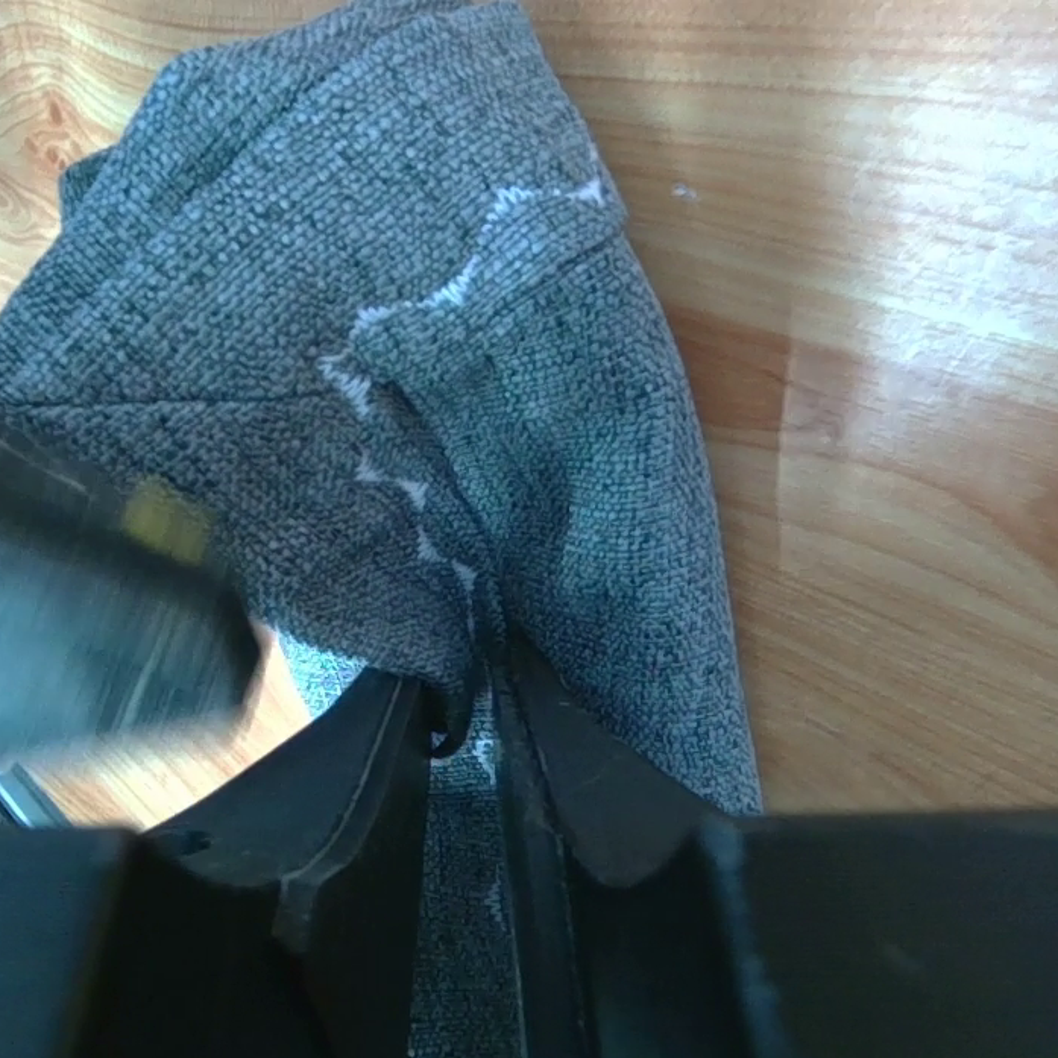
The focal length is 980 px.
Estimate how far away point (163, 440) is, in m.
0.107
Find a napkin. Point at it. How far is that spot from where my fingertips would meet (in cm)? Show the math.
Where the fingertips would meet: at (467, 656), depth ~ 14.9 cm
Napkin: at (425, 387), depth ~ 12.0 cm
Forward = object depth - fingertip depth = 12.0 - 14.9 = -2.9 cm
Right of the fingertips ~ -0.5 cm
Down from the fingertips ~ -3.6 cm
Straight-line distance = sqrt(forward**2 + right**2 + down**2) = sqrt((-2.9)**2 + (-0.5)**2 + (-3.6)**2) = 4.6 cm
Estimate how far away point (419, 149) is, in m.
0.112
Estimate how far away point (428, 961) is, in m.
0.133
